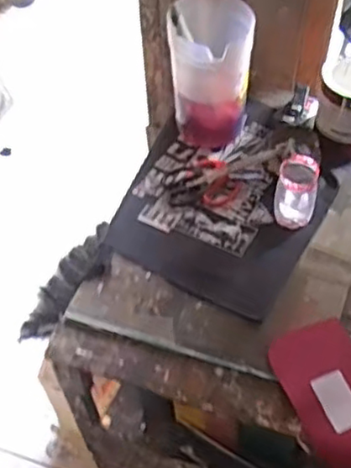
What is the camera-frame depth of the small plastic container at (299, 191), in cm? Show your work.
Edges: (302, 154), (290, 229)
Actual span across the line of sight ≈ 12.1 cm
Span in pixels = √((302 - 290)² + (229 - 154)²) = 76 px
Focal length ≈ 660 px
Distance = focal length × actual span / span in pixels = 660 × 12.1 / 76 = 105.1 cm
